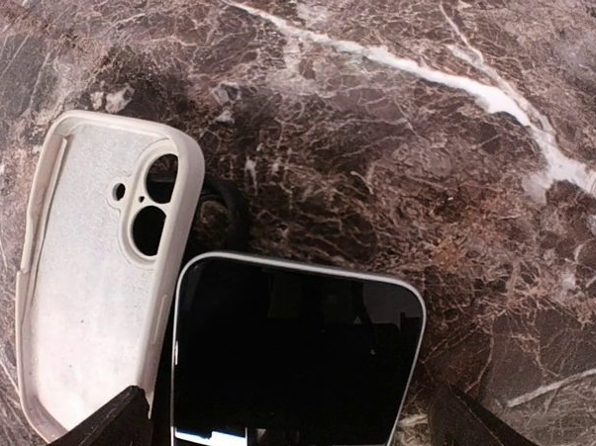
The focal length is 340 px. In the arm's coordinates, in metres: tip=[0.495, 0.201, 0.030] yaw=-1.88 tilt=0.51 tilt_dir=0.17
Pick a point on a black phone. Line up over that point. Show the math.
Black phone: at (295, 355)
Going straight down, the gripper lands at: (290, 410)
Error right in the image ≈ 0.001 m
Error up in the image ≈ 0.018 m
Image right, in the arm's axes = (cos(yaw), sin(yaw)) = (cos(-1.88), sin(-1.88)) = (-0.304, -0.953)
Image up, in the arm's axes = (-sin(yaw), cos(yaw)) = (0.953, -0.304)
Move = error right × image right + error up × image up = 0.001 × (-0.304, -0.953) + 0.018 × (0.953, -0.304) = (0.017, -0.006) m
New position = tip + move = (0.495, 0.201) + (0.017, -0.006) = (0.512, 0.195) m
Length of the move = √(0.017² + (-0.006)²) = 0.018 m
Lined up before the move (within 0.02 m)? 0.018 < 0.02, so yes
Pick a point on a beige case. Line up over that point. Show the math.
Beige case: at (93, 299)
Going straight down, the gripper lands at: (290, 410)
Error right in the image ≈ -0.073 m
Error up in the image ≈ 0.030 m
Image right, in the arm's axes = (cos(yaw), sin(yaw)) = (cos(-1.88), sin(-1.88)) = (-0.304, -0.953)
Image up, in the arm's axes = (-sin(yaw), cos(yaw)) = (0.953, -0.304)
Move = error right × image right + error up × image up = -0.073 × (-0.304, -0.953) + 0.030 × (0.953, -0.304) = (0.051, 0.060) m
New position = tip + move = (0.495, 0.201) + (0.051, 0.060) = (0.546, 0.261) m
Length of the move = √(0.051² + 0.060²) = 0.079 m
Lined up before the move (within 0.02 m)? 0.079 ≥ 0.02, so no
